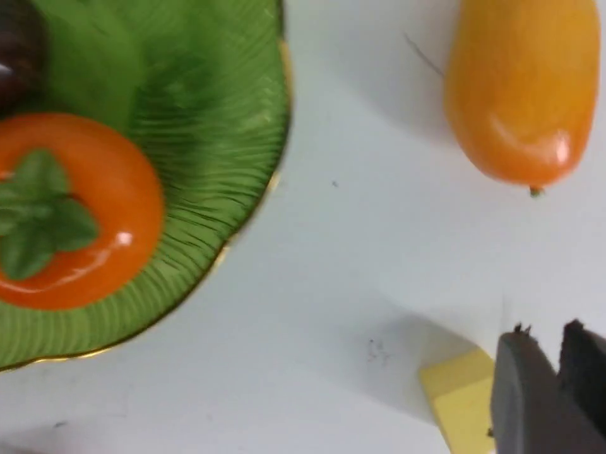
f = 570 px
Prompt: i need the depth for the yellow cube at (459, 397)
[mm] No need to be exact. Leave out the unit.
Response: 265

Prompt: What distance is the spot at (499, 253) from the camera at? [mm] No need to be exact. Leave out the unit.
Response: 295

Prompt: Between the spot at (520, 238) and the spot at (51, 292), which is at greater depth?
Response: spot at (520, 238)

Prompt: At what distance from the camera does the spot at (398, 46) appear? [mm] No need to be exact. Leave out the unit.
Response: 293

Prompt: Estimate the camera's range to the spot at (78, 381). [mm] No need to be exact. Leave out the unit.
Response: 298

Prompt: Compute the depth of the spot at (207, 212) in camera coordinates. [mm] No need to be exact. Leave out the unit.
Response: 275

